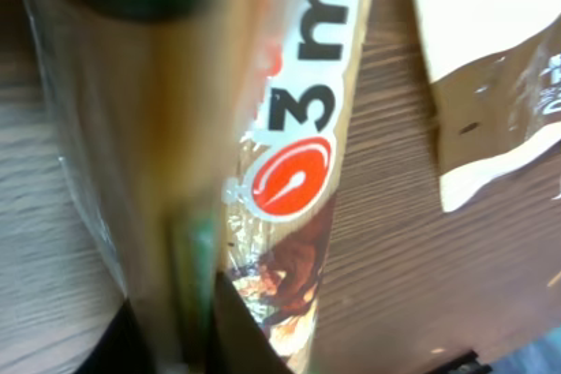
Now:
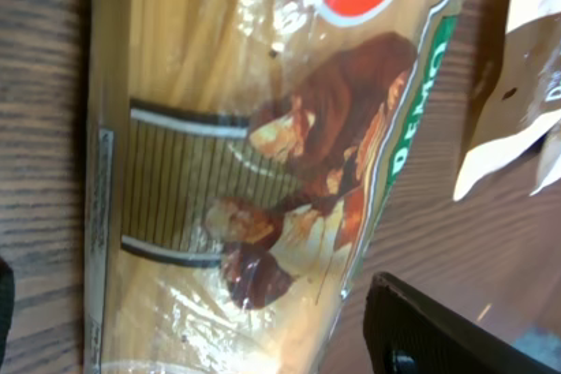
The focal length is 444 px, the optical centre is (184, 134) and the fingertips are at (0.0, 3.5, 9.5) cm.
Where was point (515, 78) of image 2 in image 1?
[468, 115]
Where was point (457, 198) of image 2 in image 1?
[452, 209]
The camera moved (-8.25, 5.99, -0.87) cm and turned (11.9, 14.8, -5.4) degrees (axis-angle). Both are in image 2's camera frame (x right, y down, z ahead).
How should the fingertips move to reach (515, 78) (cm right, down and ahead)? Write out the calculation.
Same point in image 1: (468, 115)
Lens distortion: small
Corrected for the turn = (468, 115) rotated by (-11.9, -14.8, 5.4) degrees = (326, 224)
Shift in x = 326 - 515 = -189 px
Pixels from centre = 326 - 184 = 142 px
Depth = (focal length * move right - pixels from centre * move ahead) / shift = (444 * (-8.25) - 142 * (-0.87)) / (-189) = (-3663 - (-123.54)) / (-189) = -3539.46 / (-189) = 18.7 cm
Right of the camera ≈ 14.1 cm
Down from the camera ≈ -2.4 cm
Offset = (right, down, depth) - fingertips = (14.1, -2.4, 18.7) - (0.0, 3.5, 9.5) = (14.1, -5.9, 9.2) cm
Between the fingers? no
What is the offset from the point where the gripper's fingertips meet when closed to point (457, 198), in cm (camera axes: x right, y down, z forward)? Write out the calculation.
Same point in image 1: (452, 209)
Lens distortion: small
Corrected for the turn = (452, 209) rotated by (-11.9, -14.8, 5.4) degrees = (313, 314)
Shift in x = 313 - 457 = -144 px
Pixels from centre = 313 - 184 = 129 px
Depth = (focal length * move right - pixels from centre * move ahead) / shift = (444 * (-8.25) - 129 * (-0.87)) / (-144) = (-3663 - (-112.23)) / (-144) = -3550.77 / (-144) = 24.7 cm
Right of the camera ≈ 15.4 cm
Down from the camera ≈ 3.6 cm
Offset = (right, down, depth) - fingertips = (15.4, 3.6, 24.7) - (0.0, 3.5, 9.5) = (15.4, 0.1, 15.2) cm
Between the fingers? no
